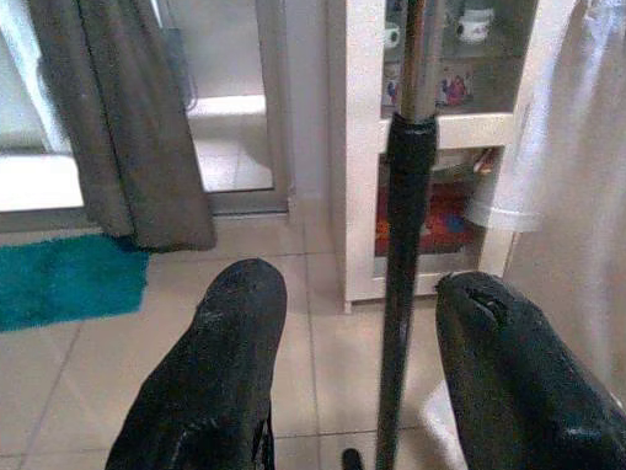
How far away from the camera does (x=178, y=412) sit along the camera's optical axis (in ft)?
0.201

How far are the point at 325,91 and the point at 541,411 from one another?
113.6cm

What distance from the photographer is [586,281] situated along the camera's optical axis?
52.1 centimetres

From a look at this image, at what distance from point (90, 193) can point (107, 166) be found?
9.4 centimetres

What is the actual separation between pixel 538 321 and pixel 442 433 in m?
0.838

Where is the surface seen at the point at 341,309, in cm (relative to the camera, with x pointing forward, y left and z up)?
(117.4, -6.6, -17.8)

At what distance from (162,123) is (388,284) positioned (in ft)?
2.862

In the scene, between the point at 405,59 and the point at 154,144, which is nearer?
the point at 405,59

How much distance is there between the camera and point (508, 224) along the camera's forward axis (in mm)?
521

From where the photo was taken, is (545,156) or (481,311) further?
(545,156)

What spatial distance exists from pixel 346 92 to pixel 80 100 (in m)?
0.570

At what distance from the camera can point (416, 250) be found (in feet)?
1.158

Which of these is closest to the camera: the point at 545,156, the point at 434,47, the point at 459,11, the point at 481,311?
the point at 481,311

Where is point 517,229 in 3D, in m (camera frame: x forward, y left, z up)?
(0.520, -0.214, 0.005)

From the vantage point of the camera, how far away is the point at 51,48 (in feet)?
3.283

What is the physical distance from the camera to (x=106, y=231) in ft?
4.058

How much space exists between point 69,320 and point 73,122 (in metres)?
0.447

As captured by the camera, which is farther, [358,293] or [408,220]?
[358,293]

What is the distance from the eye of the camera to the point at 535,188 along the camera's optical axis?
490 mm

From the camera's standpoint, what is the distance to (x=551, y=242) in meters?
0.524

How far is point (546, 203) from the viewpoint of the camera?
495mm

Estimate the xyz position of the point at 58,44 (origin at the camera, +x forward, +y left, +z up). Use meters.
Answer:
(0.989, 0.499, 0.372)

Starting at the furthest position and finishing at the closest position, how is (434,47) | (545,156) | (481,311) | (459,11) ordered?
(459,11) → (545,156) → (434,47) → (481,311)
